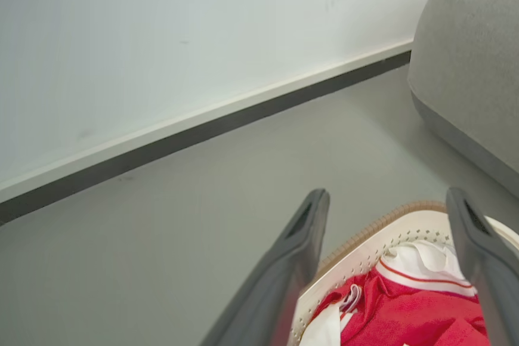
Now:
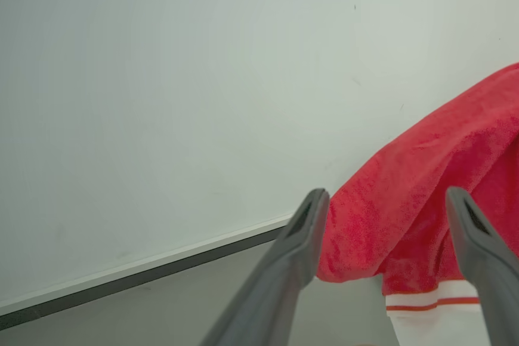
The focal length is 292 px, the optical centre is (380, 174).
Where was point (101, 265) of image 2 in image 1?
[62, 149]
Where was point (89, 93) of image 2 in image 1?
out of view
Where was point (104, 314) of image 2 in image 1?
[89, 210]
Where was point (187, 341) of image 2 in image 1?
[195, 226]
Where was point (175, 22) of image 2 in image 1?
out of view
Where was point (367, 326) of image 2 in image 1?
[409, 193]
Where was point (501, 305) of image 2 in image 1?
on the gripper
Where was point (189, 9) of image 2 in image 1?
out of view
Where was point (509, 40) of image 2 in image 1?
out of view
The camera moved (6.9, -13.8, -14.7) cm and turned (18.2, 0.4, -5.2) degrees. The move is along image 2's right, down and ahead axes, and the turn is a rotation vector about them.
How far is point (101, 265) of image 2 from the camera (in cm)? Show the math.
Same point in image 1: (62, 149)
Lens distortion: too large to triangulate
Estimated depth ≈ 58.2 cm
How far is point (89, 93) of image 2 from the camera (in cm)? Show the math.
Same point in image 1: out of view, so can't triangulate
Estimated depth ≈ 44.8 cm
